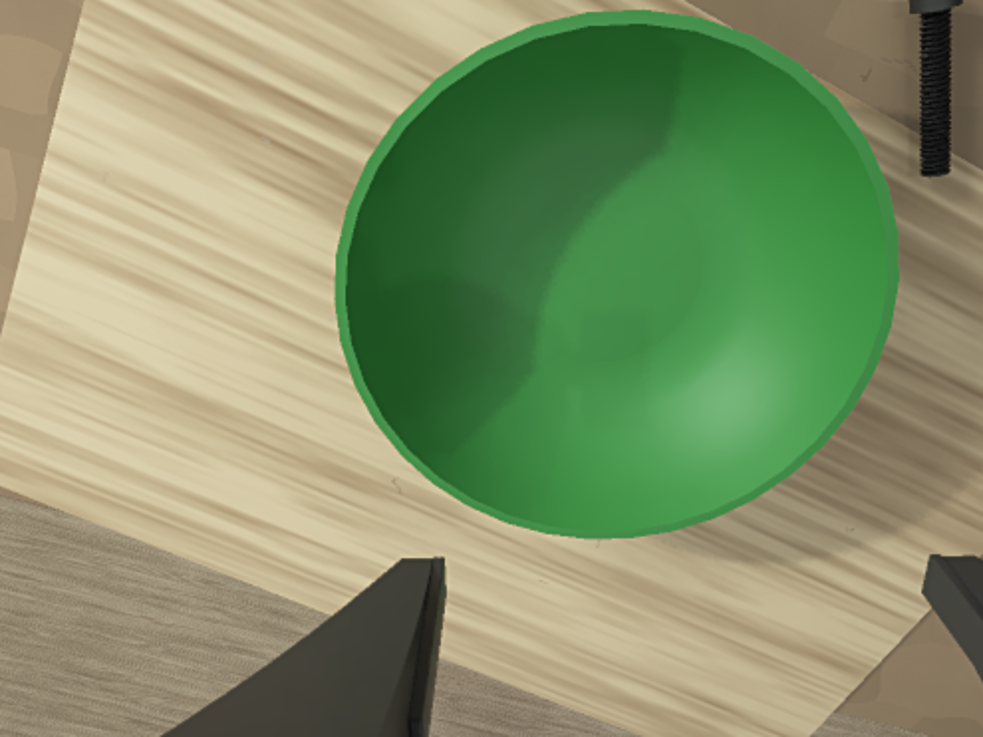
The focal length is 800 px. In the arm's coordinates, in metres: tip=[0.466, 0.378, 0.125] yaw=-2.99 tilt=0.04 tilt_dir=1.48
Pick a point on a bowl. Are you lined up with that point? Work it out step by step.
Bowl: pixel (616, 275)
Spot straight below the gripper: (596, 247)
Error right in the image ≈ 0.006 m
Error up in the image ≈ -0.009 m
Image right, in the arm's axes = (cos(yaw), sin(yaw)) = (cos(-2.99), sin(-2.99)) = (-0.989, -0.151)
Image up, in the arm's axes = (-sin(yaw), cos(yaw)) = (0.151, -0.989)
Move = error right × image right + error up × image up = 0.006 × (-0.989, -0.151) + (-0.009) × (0.151, -0.989) = (-0.007, 0.008) m
New position = tip + move = (0.466, 0.378) + (-0.007, 0.008) = (0.459, 0.386) m
Length of the move = √((-0.007)² + 0.008²) = 0.011 m
Lined up (within 0.02 m)? 0.011 < 0.02, so yes
